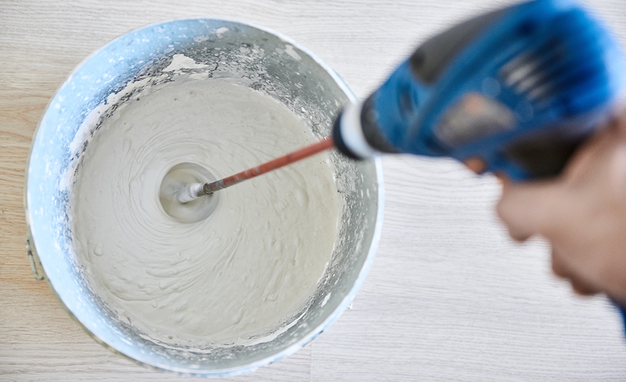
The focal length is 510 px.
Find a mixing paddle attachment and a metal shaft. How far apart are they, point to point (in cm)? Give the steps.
Mixing paddle attachment: at (203, 184), depth ~ 47.9 cm
Metal shaft: at (268, 167), depth ~ 36.9 cm
Gap in the image plane ~ 7.2 cm
Depth gap = 47.9 - 36.9 = 11.0 cm
Straight-line distance = sqrt(gap in the image plane**2 + depth gap**2) = sqrt(7.2**2 + 11.0**2) = 13.1 cm
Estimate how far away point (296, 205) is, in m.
0.511
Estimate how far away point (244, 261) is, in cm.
49.9
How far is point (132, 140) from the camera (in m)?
0.496
